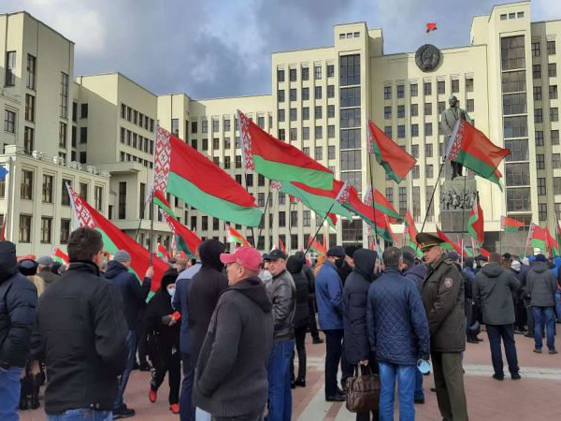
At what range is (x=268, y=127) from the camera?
238 ft

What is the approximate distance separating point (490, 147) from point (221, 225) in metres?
63.0

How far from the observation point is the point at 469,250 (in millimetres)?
24461

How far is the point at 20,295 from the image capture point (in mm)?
4460

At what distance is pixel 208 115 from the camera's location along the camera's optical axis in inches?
3016

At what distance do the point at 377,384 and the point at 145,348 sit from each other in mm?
3766

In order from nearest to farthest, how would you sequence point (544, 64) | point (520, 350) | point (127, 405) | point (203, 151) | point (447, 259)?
point (447, 259) → point (127, 405) → point (520, 350) → point (544, 64) → point (203, 151)

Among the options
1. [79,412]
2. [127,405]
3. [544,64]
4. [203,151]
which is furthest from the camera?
[203,151]

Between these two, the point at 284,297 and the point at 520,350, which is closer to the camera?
the point at 284,297

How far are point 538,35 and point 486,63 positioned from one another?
21.6 ft

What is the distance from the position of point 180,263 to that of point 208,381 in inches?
191

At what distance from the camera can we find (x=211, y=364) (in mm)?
3210

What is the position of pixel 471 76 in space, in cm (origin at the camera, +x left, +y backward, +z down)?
(-2431, -6586, -1707)

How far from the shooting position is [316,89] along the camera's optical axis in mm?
69310

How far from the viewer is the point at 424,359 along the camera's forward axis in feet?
16.7

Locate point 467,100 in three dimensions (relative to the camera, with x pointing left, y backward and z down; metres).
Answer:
(-23.54, -65.38, -13.87)

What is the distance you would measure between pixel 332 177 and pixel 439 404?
182 inches

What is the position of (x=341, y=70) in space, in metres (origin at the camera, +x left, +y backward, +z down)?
(-7.94, -67.63, -18.10)

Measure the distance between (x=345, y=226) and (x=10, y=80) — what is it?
1533 inches

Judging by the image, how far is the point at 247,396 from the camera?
331 cm

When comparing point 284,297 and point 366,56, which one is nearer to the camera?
point 284,297

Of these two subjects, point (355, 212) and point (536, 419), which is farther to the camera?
point (355, 212)

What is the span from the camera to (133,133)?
2456 inches
